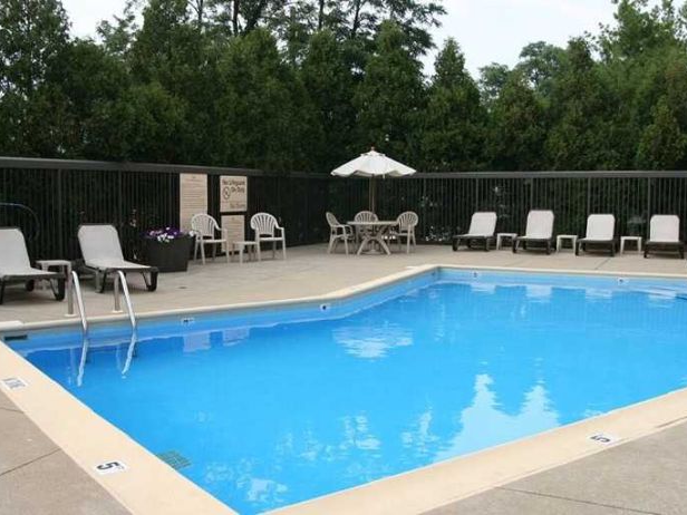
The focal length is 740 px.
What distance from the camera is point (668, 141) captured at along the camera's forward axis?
1562cm

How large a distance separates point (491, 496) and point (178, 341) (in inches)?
192

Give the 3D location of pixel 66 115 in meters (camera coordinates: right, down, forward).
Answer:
(-4.32, -2.22, 11.56)

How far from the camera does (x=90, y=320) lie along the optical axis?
7.14m

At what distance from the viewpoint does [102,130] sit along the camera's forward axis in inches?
457

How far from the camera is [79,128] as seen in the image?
11.7 m

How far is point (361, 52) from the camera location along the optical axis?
20898 millimetres

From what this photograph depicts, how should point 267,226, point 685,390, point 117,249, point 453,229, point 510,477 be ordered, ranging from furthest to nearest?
point 453,229, point 267,226, point 117,249, point 685,390, point 510,477

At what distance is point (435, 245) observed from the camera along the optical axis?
1735 centimetres

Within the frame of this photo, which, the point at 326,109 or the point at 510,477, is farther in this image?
the point at 326,109

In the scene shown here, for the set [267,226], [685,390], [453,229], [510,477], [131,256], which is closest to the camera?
[510,477]

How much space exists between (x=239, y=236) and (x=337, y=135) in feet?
18.7

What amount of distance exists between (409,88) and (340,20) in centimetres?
611

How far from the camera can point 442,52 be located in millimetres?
18638

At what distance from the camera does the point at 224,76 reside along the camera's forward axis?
1534 centimetres

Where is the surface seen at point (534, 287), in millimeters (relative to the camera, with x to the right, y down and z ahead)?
(2945, 455, 11503)

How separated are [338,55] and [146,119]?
778 cm

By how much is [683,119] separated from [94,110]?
474 inches

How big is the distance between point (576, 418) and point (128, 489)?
10.6 ft

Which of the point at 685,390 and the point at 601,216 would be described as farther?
the point at 601,216

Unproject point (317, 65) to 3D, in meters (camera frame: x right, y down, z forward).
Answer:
(-0.65, -4.79, 18.51)

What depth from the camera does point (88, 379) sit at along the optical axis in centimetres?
597
